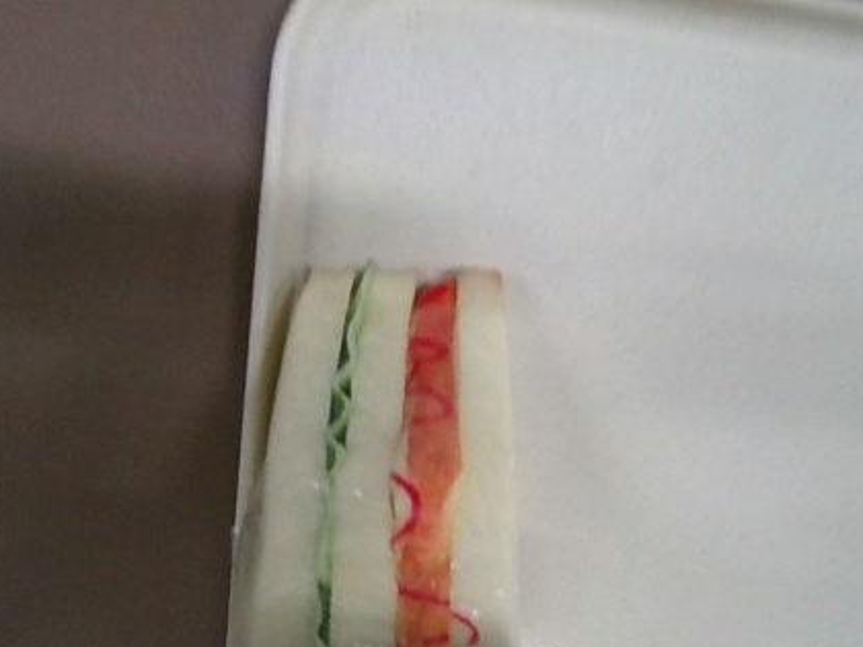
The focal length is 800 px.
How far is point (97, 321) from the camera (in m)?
0.199
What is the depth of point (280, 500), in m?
0.153
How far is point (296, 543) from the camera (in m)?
0.148
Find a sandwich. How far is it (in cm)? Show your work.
Location: (372, 580)
Opposite edges: (237, 573), (514, 584)
Apparent size = √((514 - 237)² + (584 - 573)²) = 277 px
Real size ≈ 5.3 cm
Distance from the camera = focal length · real size / apparent size = 800 · 5.3 / 277 = 15.3 cm
